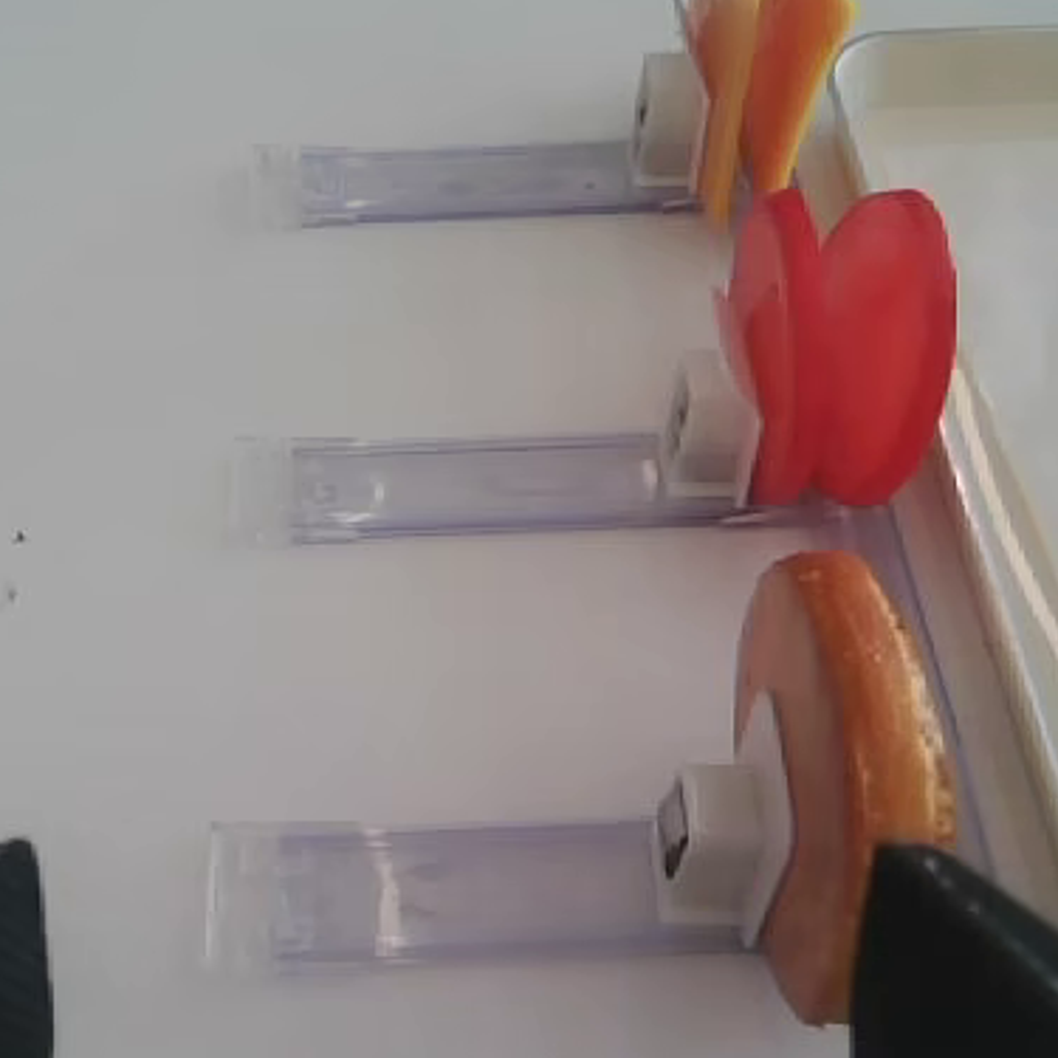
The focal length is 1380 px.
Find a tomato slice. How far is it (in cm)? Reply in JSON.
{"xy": [884, 260], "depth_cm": 34.9}
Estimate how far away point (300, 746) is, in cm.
35.3
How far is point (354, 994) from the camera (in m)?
0.315
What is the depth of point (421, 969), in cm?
31.9
